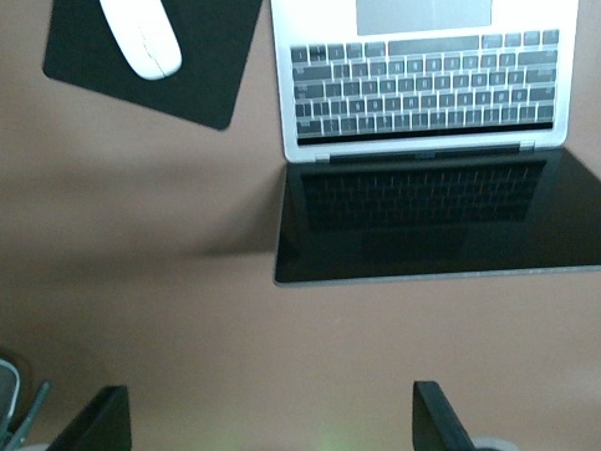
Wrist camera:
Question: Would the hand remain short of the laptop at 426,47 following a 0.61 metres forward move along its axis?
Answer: No

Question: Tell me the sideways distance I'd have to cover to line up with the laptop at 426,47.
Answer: Right: 13.4 centimetres

